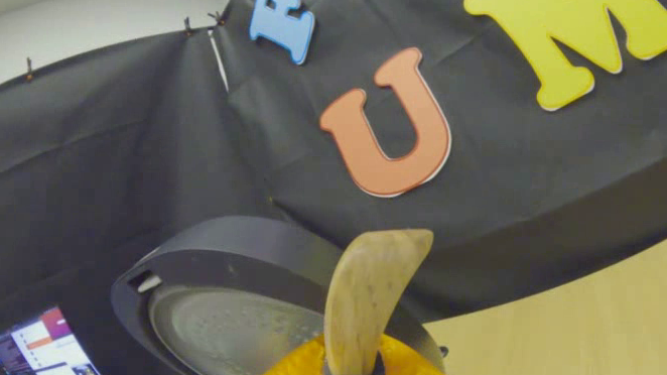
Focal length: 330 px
Q: What's the camera's distance to the spot at column 324, row 138 (metres)? Just the number.
A: 0.905
Q: depth check: the spot at column 135, row 102 vs the spot at column 349, row 23, which is farther
A: spot at column 135, row 102
Q: Give me the depth of the spot at column 287, row 58. (Unit: metres) Just the number.
A: 0.925
Q: Check whether the distance from the camera to the spot at column 416, row 81 is below 1.2 m. Answer yes or no.
A: Yes.
Q: How far off is the spot at column 135, row 102 from the spot at column 416, row 81 (metres)? Just the number.
A: 0.896
